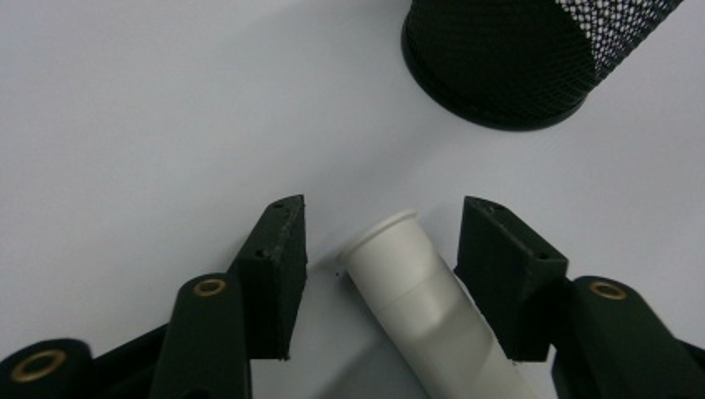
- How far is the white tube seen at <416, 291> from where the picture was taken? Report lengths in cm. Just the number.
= 9.2
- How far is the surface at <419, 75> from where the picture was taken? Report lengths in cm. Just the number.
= 14.5
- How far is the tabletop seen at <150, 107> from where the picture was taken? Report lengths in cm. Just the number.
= 13.3
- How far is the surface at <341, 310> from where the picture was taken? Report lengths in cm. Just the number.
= 10.9
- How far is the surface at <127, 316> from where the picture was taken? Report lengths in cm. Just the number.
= 10.3
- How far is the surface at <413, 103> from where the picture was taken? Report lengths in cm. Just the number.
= 14.3
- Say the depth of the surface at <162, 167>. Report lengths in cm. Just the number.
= 12.3
